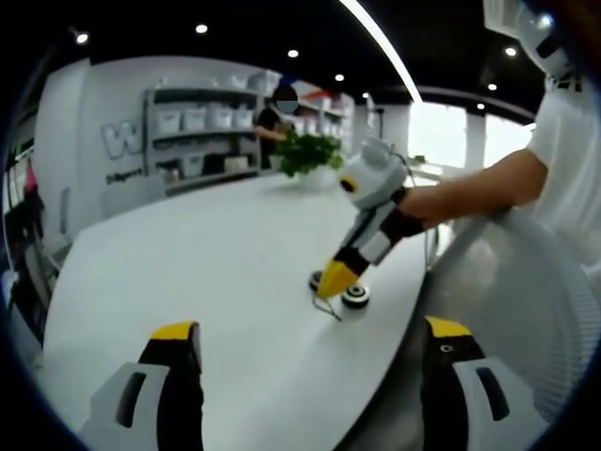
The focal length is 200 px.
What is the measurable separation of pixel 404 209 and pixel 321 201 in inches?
22.42

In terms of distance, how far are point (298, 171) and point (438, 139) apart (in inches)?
184.77

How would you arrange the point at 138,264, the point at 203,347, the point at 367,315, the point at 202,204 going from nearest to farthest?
the point at 203,347 → the point at 367,315 → the point at 138,264 → the point at 202,204

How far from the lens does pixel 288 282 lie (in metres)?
0.323

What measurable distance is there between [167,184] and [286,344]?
217.2cm

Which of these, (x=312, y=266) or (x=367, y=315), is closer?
(x=367, y=315)

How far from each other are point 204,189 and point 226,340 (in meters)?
1.083

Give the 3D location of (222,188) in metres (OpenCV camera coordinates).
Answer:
(-0.458, -0.217, 1.107)

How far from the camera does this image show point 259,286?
312 mm

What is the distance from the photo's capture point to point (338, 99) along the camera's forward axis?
3921 millimetres

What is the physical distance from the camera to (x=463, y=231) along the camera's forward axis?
10.93 inches

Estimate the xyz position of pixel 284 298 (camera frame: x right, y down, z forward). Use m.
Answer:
(-0.024, 0.110, 0.286)

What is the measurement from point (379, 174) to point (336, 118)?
4.371 metres

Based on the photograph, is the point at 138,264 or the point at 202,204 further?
the point at 202,204

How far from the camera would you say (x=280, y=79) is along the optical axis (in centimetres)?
289.4

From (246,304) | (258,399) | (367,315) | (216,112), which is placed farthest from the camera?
(216,112)

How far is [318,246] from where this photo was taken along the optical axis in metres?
0.441

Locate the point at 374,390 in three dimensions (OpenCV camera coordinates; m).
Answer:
(0.074, 0.168, 0.143)

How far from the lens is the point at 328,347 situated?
0.202 metres

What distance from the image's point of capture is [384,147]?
20.0 cm

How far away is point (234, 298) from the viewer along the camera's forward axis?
28.2cm

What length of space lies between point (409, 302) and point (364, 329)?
0.094m
